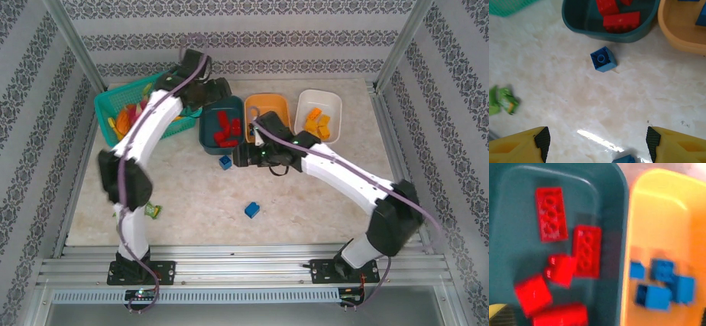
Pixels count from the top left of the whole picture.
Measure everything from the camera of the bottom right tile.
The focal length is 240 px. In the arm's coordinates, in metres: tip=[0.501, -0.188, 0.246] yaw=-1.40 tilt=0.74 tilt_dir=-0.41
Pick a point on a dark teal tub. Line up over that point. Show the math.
Dark teal tub: at (513, 205)
Spot straight below the gripper: (530, 284)
Error right in the image ≈ -0.020 m
Error up in the image ≈ 0.095 m
Image right, in the arm's axes = (cos(yaw), sin(yaw)) = (cos(-1.40), sin(-1.40)) = (0.170, -0.985)
Image up, in the arm's axes = (-sin(yaw), cos(yaw)) = (0.985, 0.170)
Move = error right * image right + error up * image up = -0.020 * (0.170, -0.985) + 0.095 * (0.985, 0.170) = (0.090, 0.036) m
New position = tip + move = (0.501, -0.188) + (0.090, 0.036) = (0.591, -0.152) m
Length of the move = sqrt(0.090^2 + 0.036^2) = 0.097 m
Already lined up (within 0.02 m)? 0.097 >= 0.02, so no
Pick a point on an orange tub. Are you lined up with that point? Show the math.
Orange tub: at (676, 222)
Spot straight below the gripper: (530, 284)
Error right in the image ≈ 0.236 m
Error up in the image ≈ 0.092 m
Image right, in the arm's axes = (cos(yaw), sin(yaw)) = (cos(-1.40), sin(-1.40)) = (0.170, -0.985)
Image up, in the arm's axes = (-sin(yaw), cos(yaw)) = (0.985, 0.170)
Move = error right * image right + error up * image up = 0.236 * (0.170, -0.985) + 0.092 * (0.985, 0.170) = (0.131, -0.217) m
New position = tip + move = (0.501, -0.188) + (0.131, -0.217) = (0.632, -0.405) m
Length of the move = sqrt(0.131^2 + (-0.217)^2) = 0.253 m
Lined up (within 0.02 m)? 0.253 >= 0.02, so no
